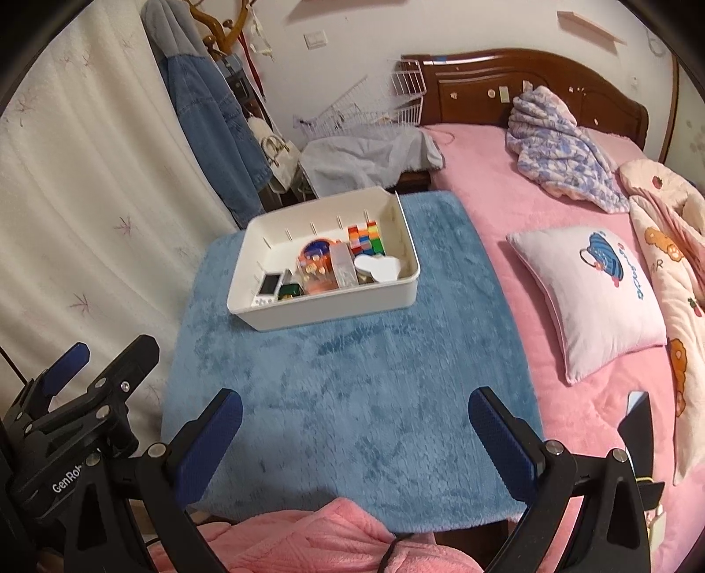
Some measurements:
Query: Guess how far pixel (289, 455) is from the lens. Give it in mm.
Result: about 349mm
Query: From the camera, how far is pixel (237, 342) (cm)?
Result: about 47.7cm
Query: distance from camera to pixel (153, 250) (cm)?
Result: about 48.2cm
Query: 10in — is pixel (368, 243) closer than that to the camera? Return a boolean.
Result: false
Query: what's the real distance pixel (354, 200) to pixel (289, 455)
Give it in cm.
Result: about 47.5cm
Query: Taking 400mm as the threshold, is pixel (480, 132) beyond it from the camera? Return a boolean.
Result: true
